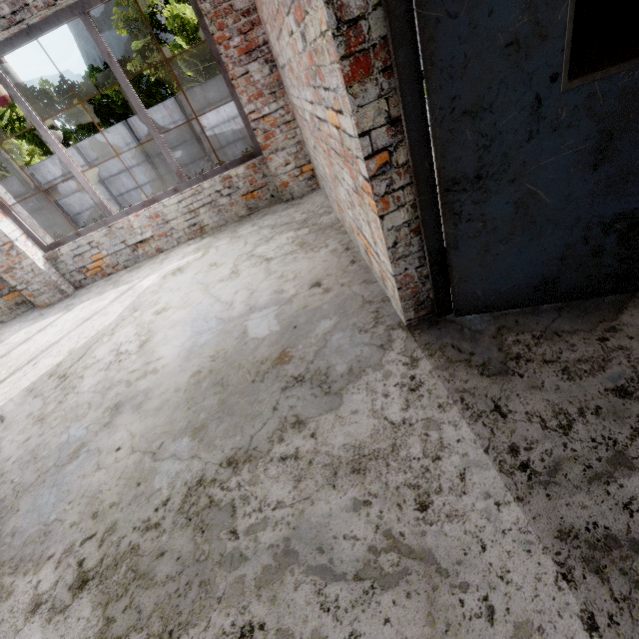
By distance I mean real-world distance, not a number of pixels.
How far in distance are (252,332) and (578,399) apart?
84.1 inches

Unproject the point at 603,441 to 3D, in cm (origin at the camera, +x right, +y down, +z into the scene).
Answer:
(112, 48, 125)

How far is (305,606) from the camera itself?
1.20m

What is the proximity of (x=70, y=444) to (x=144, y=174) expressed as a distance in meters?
19.1

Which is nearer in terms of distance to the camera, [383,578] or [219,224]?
[383,578]

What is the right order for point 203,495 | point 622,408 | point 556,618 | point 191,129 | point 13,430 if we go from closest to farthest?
point 556,618
point 622,408
point 203,495
point 13,430
point 191,129

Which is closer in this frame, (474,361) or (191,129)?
(474,361)

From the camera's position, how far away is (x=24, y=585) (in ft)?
5.50

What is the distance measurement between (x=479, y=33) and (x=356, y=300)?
1.64 meters

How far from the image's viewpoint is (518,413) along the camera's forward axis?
1444mm

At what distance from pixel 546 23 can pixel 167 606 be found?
105 inches

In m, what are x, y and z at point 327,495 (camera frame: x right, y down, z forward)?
(0.04, 0.81, 1.47)

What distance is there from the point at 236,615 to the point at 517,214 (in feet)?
6.95

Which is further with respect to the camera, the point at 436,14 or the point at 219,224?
the point at 219,224

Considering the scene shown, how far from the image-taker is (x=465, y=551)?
1155 millimetres

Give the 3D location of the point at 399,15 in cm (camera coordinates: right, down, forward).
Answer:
(29, -110, 116)

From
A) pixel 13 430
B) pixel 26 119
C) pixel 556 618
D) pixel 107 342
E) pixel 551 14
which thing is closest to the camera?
pixel 556 618

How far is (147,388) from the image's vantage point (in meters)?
2.61

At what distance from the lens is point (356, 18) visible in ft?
3.83

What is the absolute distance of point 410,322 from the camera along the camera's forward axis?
2.07m

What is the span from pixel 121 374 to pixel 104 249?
3273mm

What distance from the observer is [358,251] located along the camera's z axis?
3.06m

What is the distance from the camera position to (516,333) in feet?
5.77
